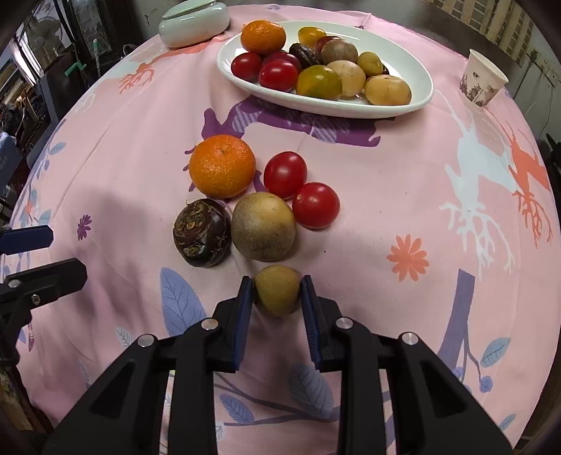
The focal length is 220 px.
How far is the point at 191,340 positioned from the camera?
0.069 m

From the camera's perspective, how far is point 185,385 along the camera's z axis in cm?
4.8

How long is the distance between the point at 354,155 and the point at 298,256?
0.095m

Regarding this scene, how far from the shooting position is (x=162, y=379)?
0.196ft

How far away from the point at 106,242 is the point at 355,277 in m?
0.203

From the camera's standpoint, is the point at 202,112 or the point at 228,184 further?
the point at 202,112

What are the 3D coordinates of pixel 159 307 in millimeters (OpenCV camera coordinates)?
(-85, 57, 131)

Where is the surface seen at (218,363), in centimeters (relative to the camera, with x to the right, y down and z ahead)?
(-2.2, 4.9, 6.6)

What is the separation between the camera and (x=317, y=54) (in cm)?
18.1

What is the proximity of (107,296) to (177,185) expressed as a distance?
0.112 m

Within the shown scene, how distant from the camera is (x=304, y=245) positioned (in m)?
0.142

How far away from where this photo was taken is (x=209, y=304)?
0.131 metres

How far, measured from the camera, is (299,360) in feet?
0.381

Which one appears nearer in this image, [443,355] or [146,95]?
[443,355]

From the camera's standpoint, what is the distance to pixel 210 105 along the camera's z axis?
0.182m

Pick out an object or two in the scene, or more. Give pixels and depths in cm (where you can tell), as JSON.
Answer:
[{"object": "loose mandarin", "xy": [222, 166], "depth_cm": 12.8}, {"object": "small yellow-brown fruit", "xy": [276, 292], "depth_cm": 11.3}, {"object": "pink tablecloth", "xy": [369, 215], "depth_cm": 14.8}, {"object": "larger greenish-brown round fruit", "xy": [264, 227], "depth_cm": 11.9}, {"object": "pale lidded pot", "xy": [193, 24]}, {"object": "paper cup", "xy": [482, 81]}]

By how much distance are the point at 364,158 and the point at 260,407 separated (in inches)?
7.85
